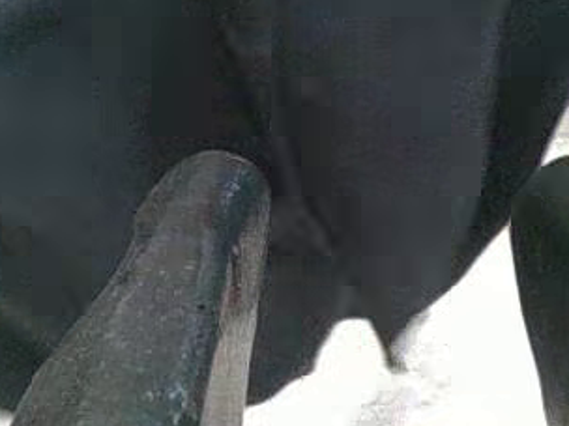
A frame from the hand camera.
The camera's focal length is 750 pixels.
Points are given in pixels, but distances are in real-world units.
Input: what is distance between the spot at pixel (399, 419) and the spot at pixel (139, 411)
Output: 83.2 cm or so.
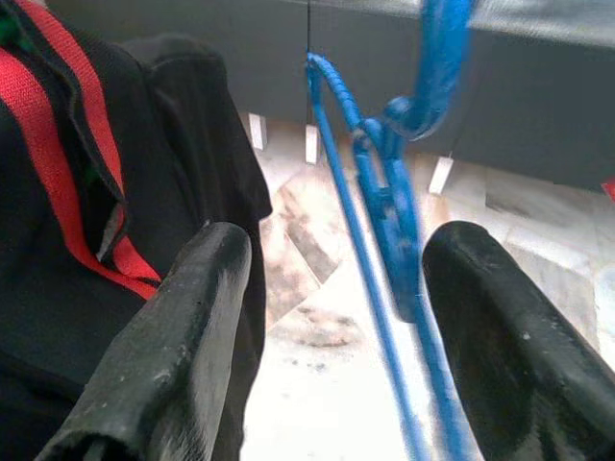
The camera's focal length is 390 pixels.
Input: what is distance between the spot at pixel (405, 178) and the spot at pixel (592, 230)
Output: 122.2 cm or so.
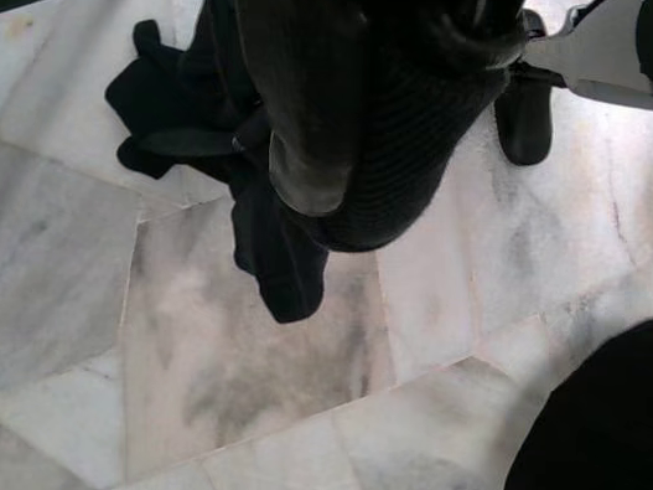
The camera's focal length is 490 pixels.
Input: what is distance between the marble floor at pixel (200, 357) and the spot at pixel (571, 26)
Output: 54.8 cm or so.
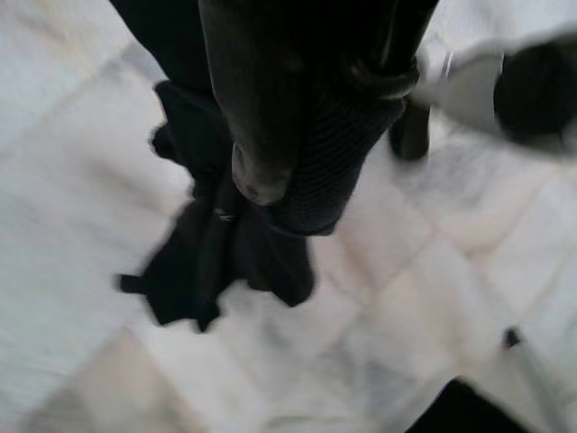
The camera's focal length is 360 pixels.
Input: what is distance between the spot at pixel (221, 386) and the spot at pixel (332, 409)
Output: 20.8 cm or so.
